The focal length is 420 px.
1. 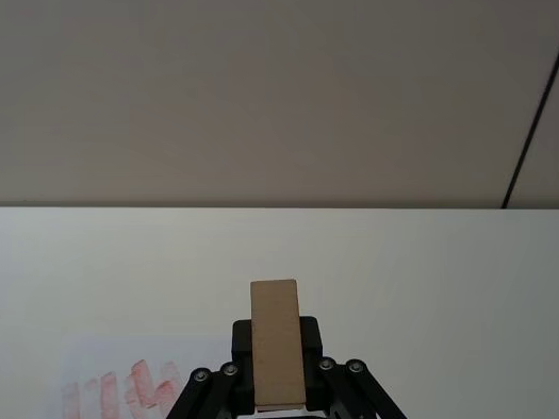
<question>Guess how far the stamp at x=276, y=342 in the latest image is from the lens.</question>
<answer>around 15.2 centimeters</answer>
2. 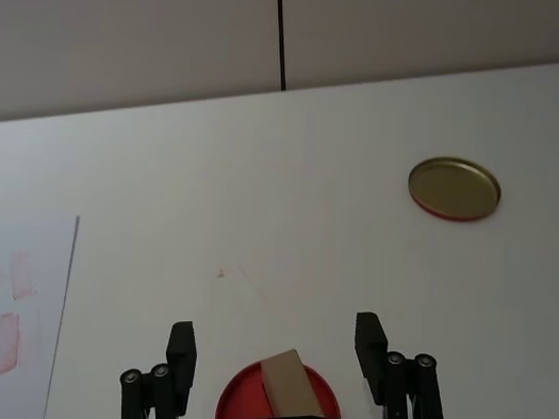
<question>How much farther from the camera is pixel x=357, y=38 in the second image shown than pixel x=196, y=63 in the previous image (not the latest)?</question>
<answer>6.3 centimeters</answer>
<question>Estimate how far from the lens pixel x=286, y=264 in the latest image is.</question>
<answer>around 28.2 centimeters</answer>
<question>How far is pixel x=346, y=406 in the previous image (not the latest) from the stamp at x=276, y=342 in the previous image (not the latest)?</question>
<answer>around 3.6 centimeters</answer>
